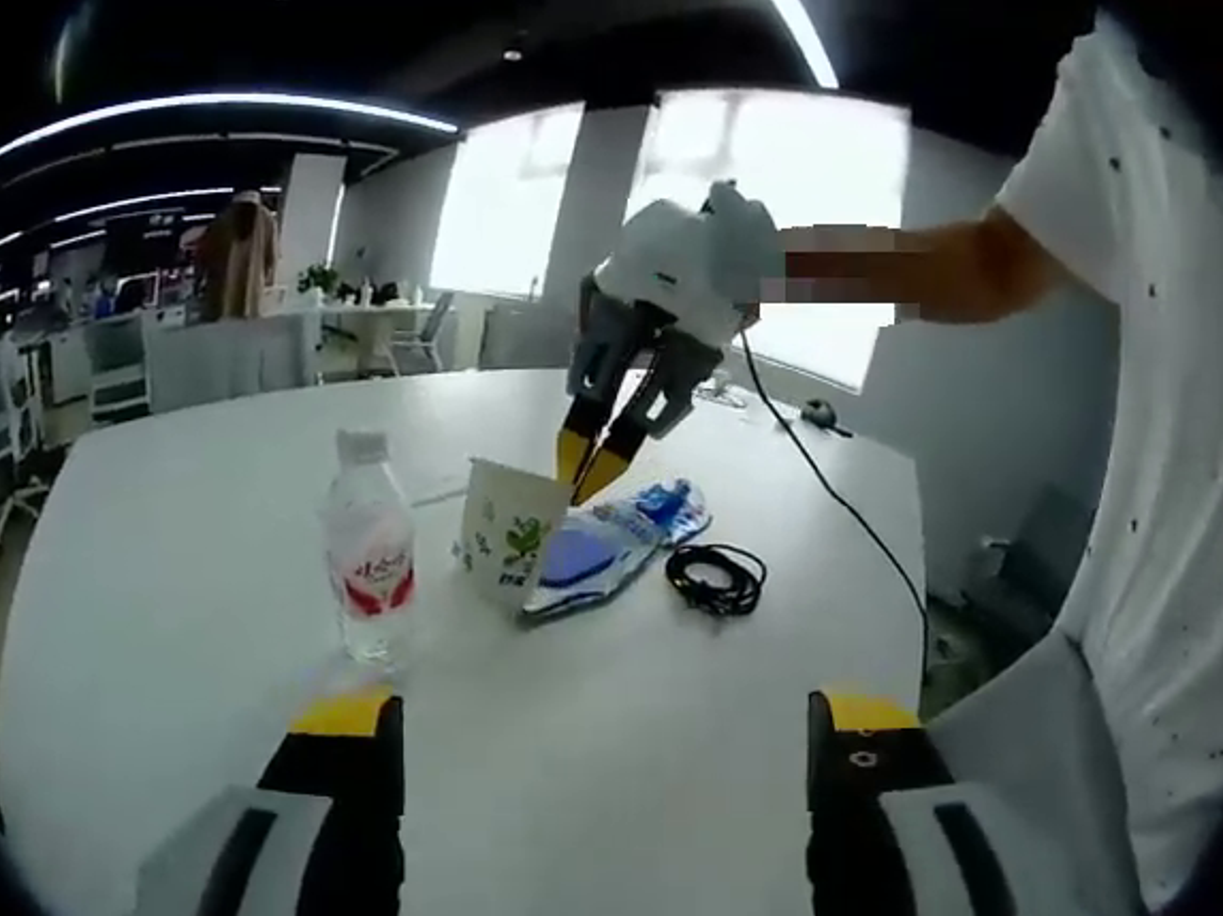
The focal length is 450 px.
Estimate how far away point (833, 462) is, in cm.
112.0
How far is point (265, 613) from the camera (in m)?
0.284
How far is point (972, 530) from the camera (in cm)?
179.1
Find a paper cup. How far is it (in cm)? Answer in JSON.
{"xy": [511, 534], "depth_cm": 25.9}
